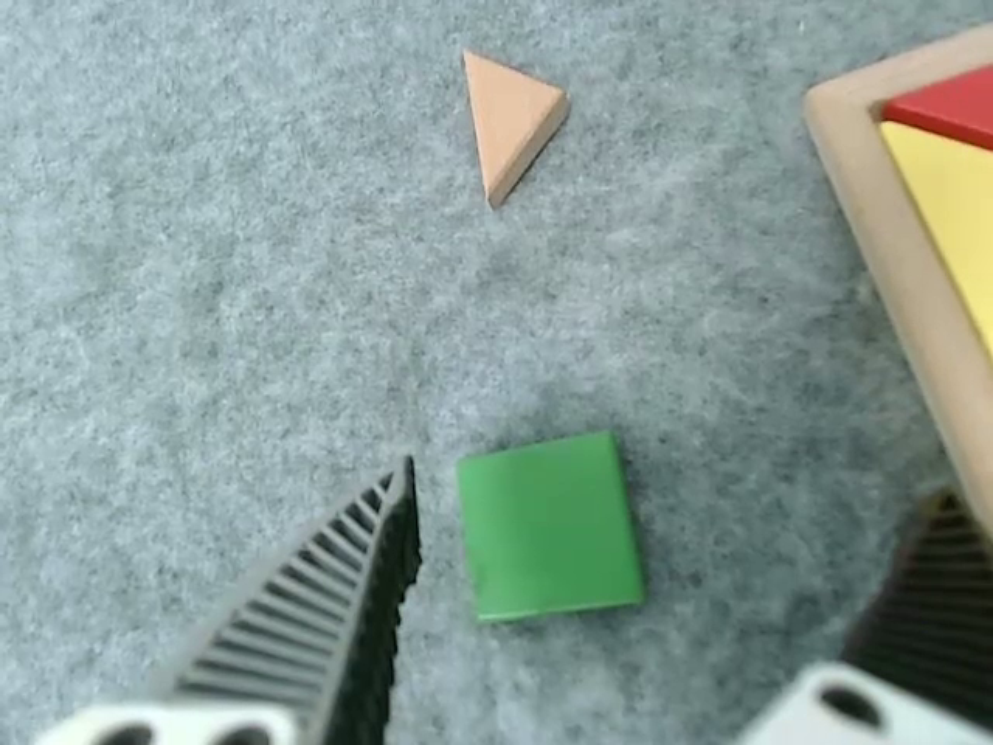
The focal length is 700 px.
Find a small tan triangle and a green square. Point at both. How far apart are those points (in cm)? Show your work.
Small tan triangle: at (511, 112), depth ~ 17.7 cm
Green square: at (551, 528), depth ~ 14.5 cm
Difference across the image ~ 9.9 cm
Depth difference = 17.7 - 14.5 = 3.2 cm
Straight-line distance = sqrt(difference across the image**2 + depth difference**2) = sqrt(9.9**2 + 3.2**2) = 10.4 cm
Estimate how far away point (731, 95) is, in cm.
16.8
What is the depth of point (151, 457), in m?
0.190
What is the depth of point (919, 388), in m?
0.139
